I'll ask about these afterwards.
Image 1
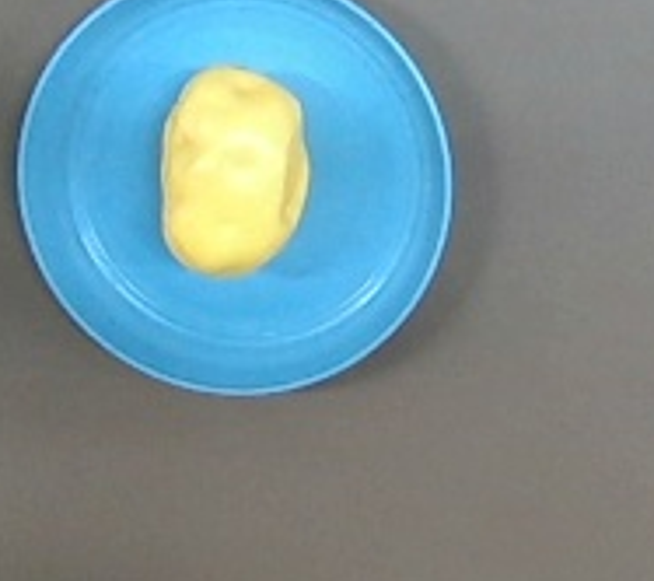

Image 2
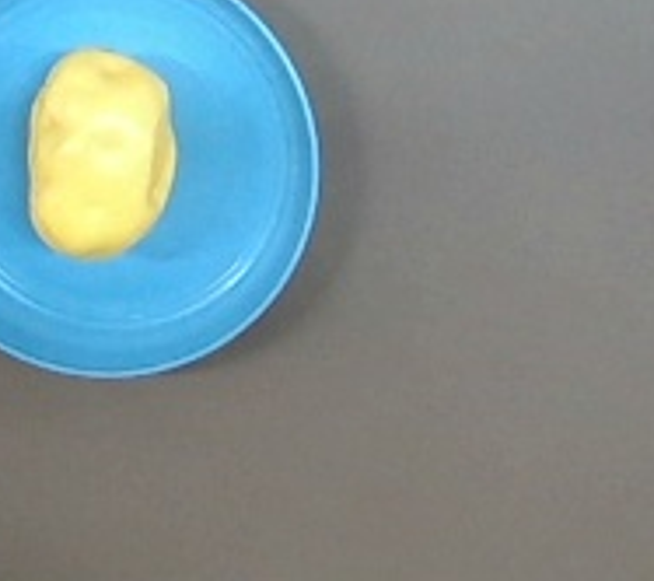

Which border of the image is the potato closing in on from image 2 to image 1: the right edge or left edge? Right edge
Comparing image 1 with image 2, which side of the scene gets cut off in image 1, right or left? Right
